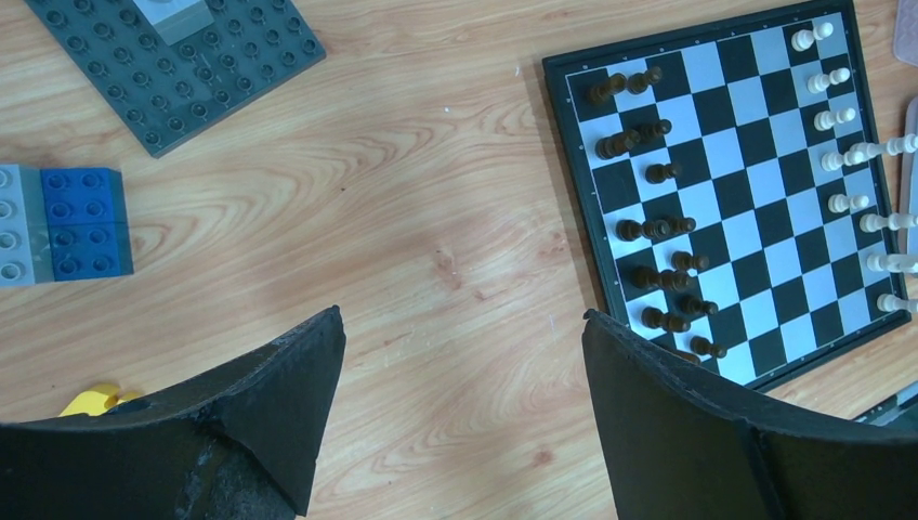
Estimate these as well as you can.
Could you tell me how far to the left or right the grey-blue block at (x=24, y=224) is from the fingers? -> Maybe 0.232 m to the left.
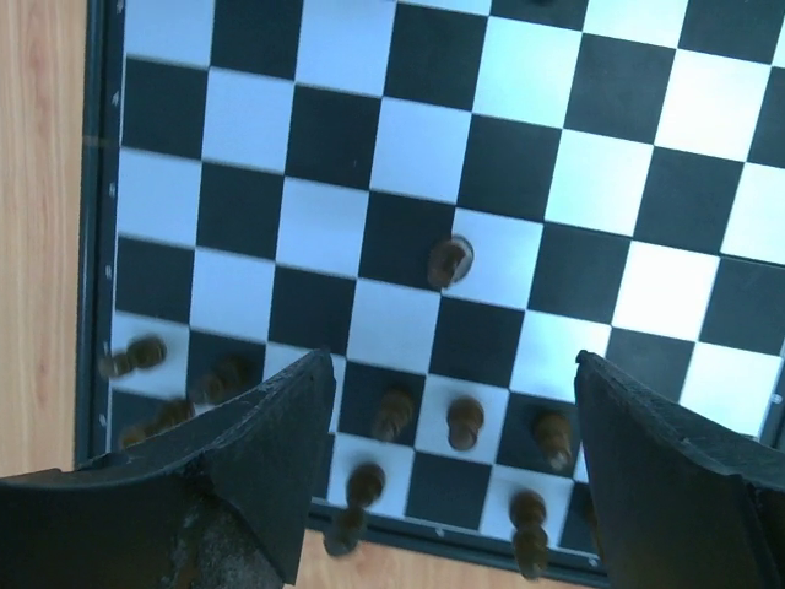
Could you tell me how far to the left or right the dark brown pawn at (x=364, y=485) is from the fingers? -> Maybe 0.040 m to the left.
